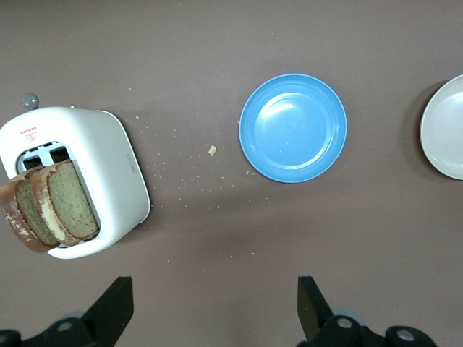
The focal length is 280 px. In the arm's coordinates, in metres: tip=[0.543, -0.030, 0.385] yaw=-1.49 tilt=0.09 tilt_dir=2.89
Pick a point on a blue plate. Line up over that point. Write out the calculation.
Blue plate: at (293, 122)
Spot straight below the gripper: (234, 173)
Offset right in the image ≈ 0.112 m
Offset up in the image ≈ 0.095 m
Image right, in the arm's axes = (cos(yaw), sin(yaw)) = (cos(-1.49), sin(-1.49)) = (0.081, -0.997)
Image up, in the arm's axes = (-sin(yaw), cos(yaw)) = (0.997, 0.081)
Move = offset right * image right + offset up * image up = 0.112 * (0.081, -0.997) + 0.095 * (0.997, 0.081) = (0.104, -0.104) m
Target = tip + move = (0.543, -0.030) + (0.104, -0.104) = (0.647, -0.134) m
Distance to move = sqrt(0.104^2 + (-0.104)^2) = 0.147 m
Lined up before the move (within 0.02 m)? 0.147 >= 0.02, so no
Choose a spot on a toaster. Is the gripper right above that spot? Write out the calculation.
Toaster: at (45, 136)
Spot straight below the gripper: (234, 173)
Offset right in the image ≈ -0.255 m
Offset up in the image ≈ 0.082 m
Image right, in the arm's axes = (cos(yaw), sin(yaw)) = (cos(-1.49), sin(-1.49)) = (0.081, -0.997)
Image up, in the arm's axes = (-sin(yaw), cos(yaw)) = (0.997, 0.081)
Move = offset right * image right + offset up * image up = -0.255 * (0.081, -0.997) + 0.082 * (0.997, 0.081) = (0.061, 0.261) m
Target = tip + move = (0.543, -0.030) + (0.061, 0.261) = (0.604, 0.231) m
Distance to move = sqrt(0.061^2 + 0.261^2) = 0.268 m
Lined up (within 0.02 m)? 0.268 >= 0.02, so no
